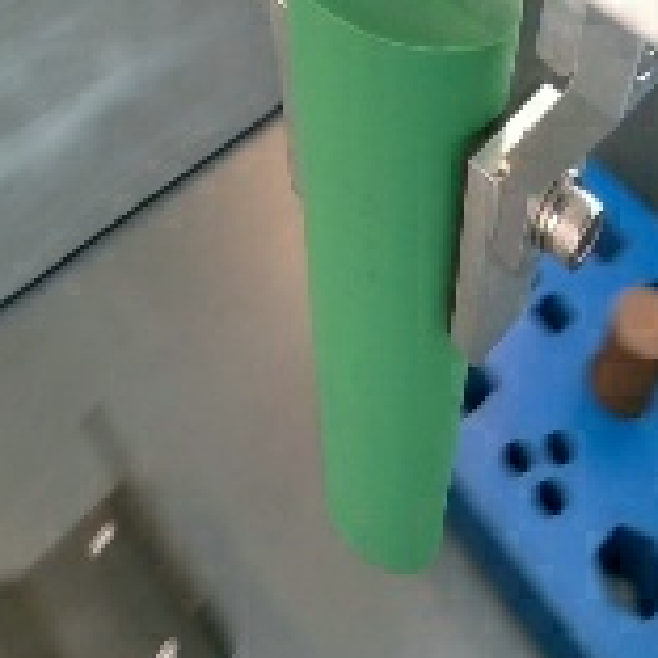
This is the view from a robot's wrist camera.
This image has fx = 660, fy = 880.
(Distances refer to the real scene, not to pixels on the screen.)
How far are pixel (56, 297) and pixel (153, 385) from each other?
10.9 centimetres.
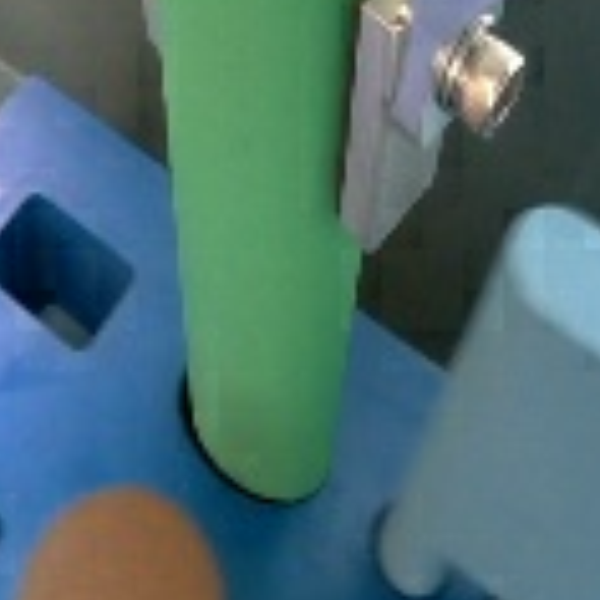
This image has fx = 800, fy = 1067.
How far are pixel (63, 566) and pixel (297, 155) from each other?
7.6 centimetres.
